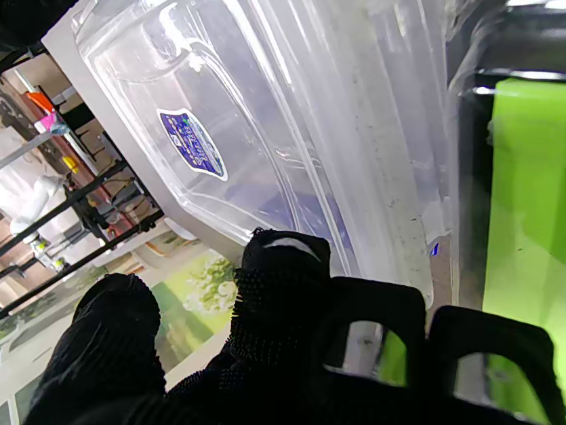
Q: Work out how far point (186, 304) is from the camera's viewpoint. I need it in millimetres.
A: 627 millimeters.
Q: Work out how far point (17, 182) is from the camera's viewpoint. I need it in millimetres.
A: 1947 millimeters.
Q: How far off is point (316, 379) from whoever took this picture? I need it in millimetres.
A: 80 millimeters.
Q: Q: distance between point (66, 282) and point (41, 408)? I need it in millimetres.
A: 960 millimeters.
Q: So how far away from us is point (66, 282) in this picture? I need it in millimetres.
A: 894 millimeters.
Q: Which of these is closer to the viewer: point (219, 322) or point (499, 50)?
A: Point (499, 50).
